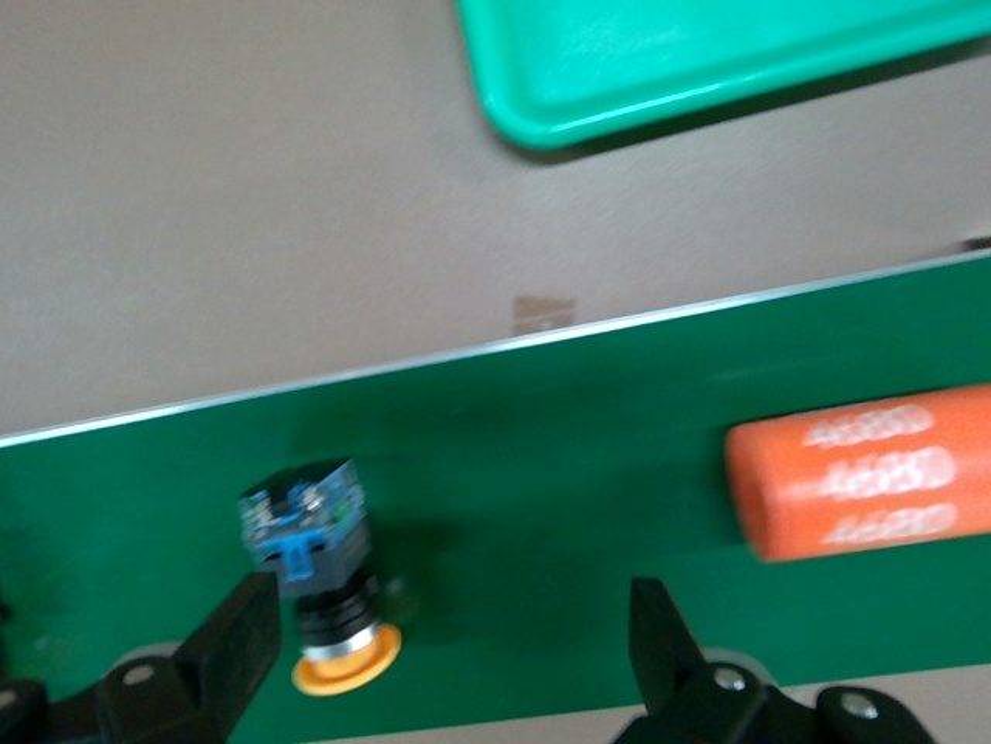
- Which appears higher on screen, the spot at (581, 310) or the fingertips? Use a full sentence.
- In the image, the spot at (581, 310) appears higher than the fingertips.
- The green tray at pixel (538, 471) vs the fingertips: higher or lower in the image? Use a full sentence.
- The green tray at pixel (538, 471) is higher in the image.
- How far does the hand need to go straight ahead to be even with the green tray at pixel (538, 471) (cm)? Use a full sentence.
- The fingertips would draw even with the green tray at pixel (538, 471) after a forward move of 6.0 cm.
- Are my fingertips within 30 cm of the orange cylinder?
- Yes
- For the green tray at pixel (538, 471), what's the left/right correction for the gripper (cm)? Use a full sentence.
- For the fingers to line up with the green tray at pixel (538, 471), the hand should shift 2.6 cm to the right.
